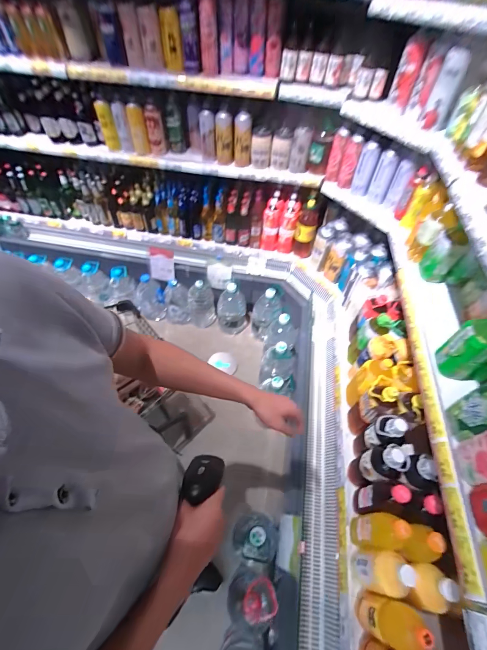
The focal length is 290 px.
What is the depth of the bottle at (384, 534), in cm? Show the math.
Edge pixels: (350, 528), (411, 534)
Real size ≈ 18.1 cm
Apparent size = √((411 − 350)² + (534 − 528)²) = 61 px
Depth = focal length × real size ÷ apparent size = 290 × 18.1 ÷ 61 = 86.0 cm
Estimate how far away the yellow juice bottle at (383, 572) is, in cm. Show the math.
Edge pixels: (350, 561), (415, 582)
Real size ≈ 18.4 cm
Apparent size = √((415 − 350)² + (582 − 561)²) = 68 px
Depth = focal length × real size ÷ apparent size = 290 × 18.4 ÷ 68 = 78.5 cm
